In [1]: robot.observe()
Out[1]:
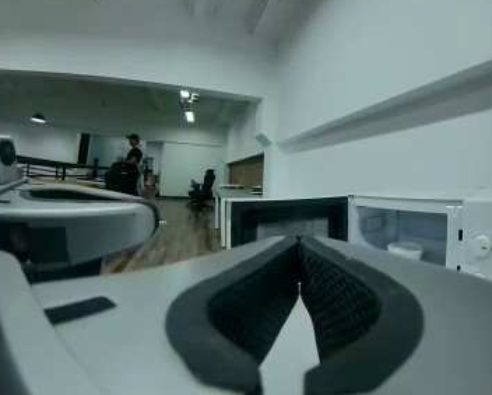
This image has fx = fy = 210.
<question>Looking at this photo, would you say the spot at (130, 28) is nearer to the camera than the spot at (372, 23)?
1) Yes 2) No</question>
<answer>2</answer>
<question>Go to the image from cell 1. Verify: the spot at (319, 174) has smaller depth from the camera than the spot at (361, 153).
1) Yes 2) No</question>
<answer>2</answer>
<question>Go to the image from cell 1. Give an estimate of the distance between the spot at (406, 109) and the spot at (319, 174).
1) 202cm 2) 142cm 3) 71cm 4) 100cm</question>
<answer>4</answer>
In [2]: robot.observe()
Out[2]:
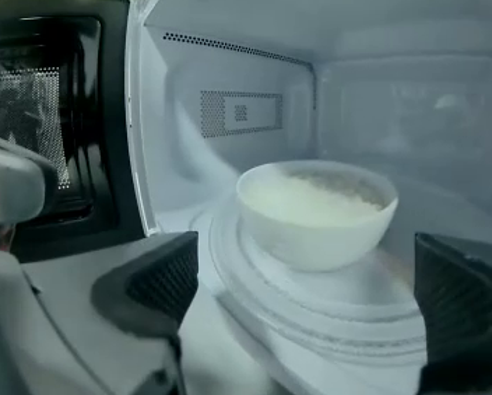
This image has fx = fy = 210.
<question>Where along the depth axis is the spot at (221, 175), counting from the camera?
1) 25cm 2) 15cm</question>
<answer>1</answer>
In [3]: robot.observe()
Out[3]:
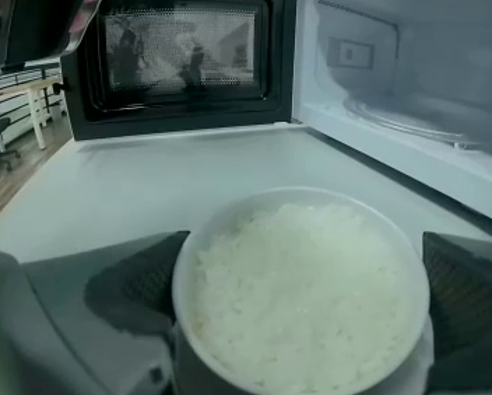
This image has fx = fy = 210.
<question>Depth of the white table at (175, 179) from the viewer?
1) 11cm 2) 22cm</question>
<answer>2</answer>
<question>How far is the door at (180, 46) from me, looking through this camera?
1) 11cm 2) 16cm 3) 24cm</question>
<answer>3</answer>
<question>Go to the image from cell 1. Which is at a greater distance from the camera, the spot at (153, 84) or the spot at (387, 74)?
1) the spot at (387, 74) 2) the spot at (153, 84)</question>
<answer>2</answer>
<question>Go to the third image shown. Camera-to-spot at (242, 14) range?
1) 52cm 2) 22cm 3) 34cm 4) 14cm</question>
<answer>2</answer>
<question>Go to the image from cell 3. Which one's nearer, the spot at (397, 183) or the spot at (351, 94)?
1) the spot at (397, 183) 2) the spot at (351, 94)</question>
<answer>1</answer>
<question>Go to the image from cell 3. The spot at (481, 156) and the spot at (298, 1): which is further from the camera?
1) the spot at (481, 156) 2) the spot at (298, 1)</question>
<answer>2</answer>
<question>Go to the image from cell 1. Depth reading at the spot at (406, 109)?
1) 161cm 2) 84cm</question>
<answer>2</answer>
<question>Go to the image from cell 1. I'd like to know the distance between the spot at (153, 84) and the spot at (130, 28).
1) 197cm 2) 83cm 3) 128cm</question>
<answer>2</answer>
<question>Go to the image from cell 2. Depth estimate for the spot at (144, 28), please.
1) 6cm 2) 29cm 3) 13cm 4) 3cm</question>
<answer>3</answer>
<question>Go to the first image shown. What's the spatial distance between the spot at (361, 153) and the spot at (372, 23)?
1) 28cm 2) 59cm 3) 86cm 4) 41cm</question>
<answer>3</answer>
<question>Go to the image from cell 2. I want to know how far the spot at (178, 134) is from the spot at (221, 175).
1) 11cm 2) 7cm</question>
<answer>2</answer>
